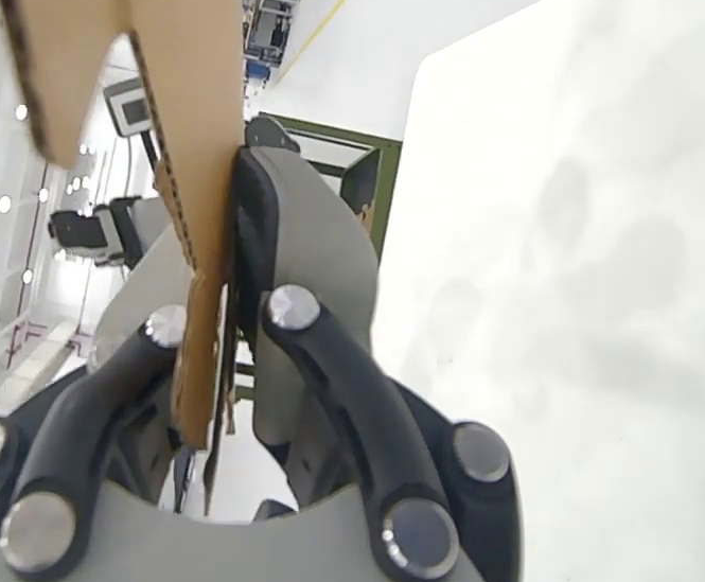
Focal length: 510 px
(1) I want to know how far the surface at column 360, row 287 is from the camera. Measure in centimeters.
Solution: 10.2
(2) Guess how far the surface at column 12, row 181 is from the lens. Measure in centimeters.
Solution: 609.0
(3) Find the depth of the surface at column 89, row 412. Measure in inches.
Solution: 2.8
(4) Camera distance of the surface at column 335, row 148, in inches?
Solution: 52.2
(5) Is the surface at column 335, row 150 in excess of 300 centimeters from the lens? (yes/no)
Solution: No
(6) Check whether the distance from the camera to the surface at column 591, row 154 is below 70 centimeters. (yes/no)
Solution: Yes
